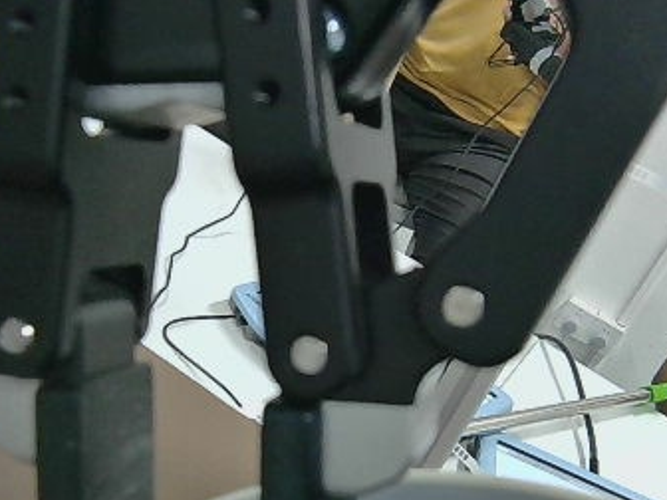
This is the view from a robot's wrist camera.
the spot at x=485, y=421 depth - 98.6 cm
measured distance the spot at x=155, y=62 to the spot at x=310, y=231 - 3.0 cm
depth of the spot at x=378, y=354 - 11.5 cm
